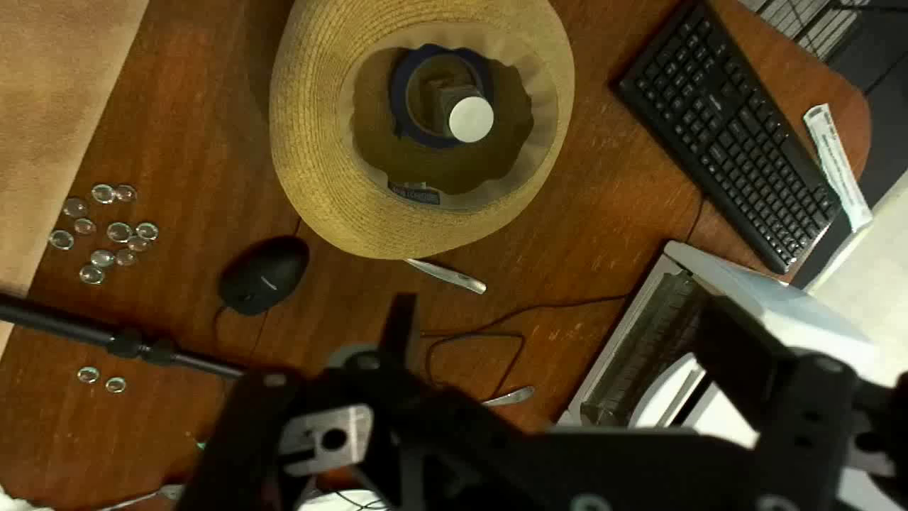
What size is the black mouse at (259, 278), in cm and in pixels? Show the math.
Real size ≈ 10.6 cm
Edge pixels: (223, 301), (307, 248)
Size in pixels = √((307 - 223)² + (301 - 248)²) = 99 px
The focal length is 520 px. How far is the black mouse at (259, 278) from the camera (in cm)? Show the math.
Depth = focal length · real size / size in pixels = 520 · 10.6 / 99 = 55.7 cm
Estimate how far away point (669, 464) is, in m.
0.09
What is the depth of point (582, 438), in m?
0.10
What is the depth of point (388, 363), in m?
0.12
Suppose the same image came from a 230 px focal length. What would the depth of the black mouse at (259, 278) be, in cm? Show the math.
Depth = focal length · real size / size in pixels = 230 · 10.6 / 99 = 24.6 cm
